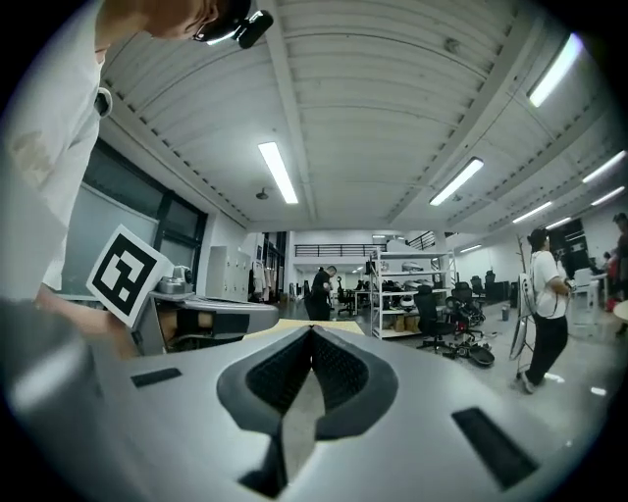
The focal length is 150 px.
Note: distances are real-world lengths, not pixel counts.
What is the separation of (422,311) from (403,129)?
2.597 metres

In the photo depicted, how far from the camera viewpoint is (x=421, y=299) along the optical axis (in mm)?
2126

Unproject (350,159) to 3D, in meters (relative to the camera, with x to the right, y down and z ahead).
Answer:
(0.521, -1.283, 1.782)

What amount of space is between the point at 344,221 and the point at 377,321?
2.492 metres

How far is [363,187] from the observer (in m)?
2.370

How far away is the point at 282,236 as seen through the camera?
17.648 ft

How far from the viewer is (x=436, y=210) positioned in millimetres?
2783

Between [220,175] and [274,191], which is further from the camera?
[274,191]

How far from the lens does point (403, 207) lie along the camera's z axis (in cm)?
260.9

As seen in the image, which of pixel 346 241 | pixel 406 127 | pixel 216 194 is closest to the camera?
pixel 406 127

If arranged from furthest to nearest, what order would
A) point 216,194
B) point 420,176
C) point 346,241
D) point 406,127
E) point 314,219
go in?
point 346,241, point 314,219, point 216,194, point 420,176, point 406,127

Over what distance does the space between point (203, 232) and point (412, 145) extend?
373.0 cm

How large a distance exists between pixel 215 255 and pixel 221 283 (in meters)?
0.538

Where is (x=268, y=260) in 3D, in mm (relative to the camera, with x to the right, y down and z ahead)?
(-1467, 207, 4879)

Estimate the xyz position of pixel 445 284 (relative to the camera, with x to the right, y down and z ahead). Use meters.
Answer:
(3.206, 0.736, 2.833)

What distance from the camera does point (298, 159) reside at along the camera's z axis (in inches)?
63.44

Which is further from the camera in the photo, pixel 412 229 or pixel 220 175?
pixel 412 229

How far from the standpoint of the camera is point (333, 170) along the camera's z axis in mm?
2012

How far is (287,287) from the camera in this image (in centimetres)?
520.4

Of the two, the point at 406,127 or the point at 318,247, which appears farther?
the point at 318,247

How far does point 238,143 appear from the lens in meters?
1.491

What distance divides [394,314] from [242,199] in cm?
387.5

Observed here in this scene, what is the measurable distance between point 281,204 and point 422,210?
3160 millimetres
